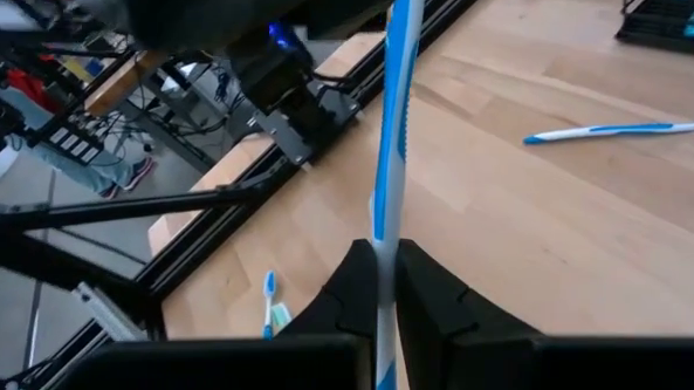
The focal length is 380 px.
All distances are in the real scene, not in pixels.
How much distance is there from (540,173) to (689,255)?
13.0cm

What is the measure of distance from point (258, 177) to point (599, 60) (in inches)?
17.53

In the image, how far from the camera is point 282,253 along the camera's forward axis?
48.6 centimetres

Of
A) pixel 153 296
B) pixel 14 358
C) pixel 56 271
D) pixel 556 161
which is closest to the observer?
pixel 556 161

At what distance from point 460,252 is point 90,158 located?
1.782m

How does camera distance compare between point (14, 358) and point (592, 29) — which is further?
point (14, 358)

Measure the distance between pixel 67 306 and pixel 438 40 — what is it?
2809 mm

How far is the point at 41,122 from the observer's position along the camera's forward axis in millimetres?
1568

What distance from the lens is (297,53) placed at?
0.469 metres

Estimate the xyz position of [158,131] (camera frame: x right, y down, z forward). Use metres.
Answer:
(-0.816, -0.274, 1.644)

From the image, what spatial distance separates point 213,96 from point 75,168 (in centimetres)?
94.6

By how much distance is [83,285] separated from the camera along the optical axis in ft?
1.595

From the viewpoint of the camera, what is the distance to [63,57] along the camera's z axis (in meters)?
1.535

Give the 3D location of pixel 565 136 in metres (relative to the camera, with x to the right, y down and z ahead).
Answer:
(0.216, -0.058, 0.369)

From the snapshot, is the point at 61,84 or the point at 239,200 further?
the point at 61,84

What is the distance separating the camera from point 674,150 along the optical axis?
314 mm

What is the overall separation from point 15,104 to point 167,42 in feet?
6.384

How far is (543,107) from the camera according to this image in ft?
1.331

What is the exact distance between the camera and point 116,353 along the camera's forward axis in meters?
0.034

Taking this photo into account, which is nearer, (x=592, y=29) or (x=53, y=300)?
(x=592, y=29)

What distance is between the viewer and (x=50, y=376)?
569mm

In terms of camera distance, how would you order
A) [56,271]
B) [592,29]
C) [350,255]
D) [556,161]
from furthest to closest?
[56,271] > [592,29] > [556,161] > [350,255]

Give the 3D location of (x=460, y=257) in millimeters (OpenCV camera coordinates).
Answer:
(108, 59, 361)
